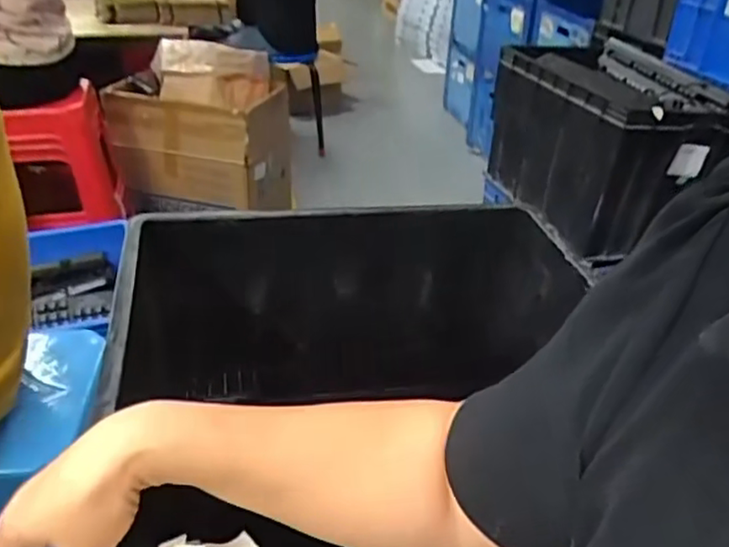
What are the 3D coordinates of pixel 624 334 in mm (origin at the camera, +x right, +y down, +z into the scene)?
(95, 22, 238)

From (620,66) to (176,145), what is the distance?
128.5 centimetres

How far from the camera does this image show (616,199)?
1.391m

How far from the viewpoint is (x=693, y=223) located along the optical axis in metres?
0.224

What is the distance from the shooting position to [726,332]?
0.605 feet

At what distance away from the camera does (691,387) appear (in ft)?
0.675

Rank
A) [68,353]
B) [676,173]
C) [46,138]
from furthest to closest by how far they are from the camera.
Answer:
[46,138], [676,173], [68,353]

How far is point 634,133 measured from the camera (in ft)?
4.179

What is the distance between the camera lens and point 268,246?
851mm

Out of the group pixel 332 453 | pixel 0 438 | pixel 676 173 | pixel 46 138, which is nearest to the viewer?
pixel 332 453

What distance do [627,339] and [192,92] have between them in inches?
77.87

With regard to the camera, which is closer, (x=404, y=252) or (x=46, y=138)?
(x=404, y=252)

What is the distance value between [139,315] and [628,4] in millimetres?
1618

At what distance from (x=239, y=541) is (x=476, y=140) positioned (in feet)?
8.501

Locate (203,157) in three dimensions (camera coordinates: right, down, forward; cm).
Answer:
(-49.5, -35.5, 200.2)

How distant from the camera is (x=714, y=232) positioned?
215mm

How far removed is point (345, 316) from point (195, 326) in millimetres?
203

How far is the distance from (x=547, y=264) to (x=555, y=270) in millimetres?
12

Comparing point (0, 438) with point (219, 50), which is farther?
point (219, 50)

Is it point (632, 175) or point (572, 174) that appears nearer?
point (632, 175)

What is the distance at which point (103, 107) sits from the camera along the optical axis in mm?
2053

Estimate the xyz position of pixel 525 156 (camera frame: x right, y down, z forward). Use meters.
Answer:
(0.399, -0.288, 1.599)

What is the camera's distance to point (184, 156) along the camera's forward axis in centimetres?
201.4
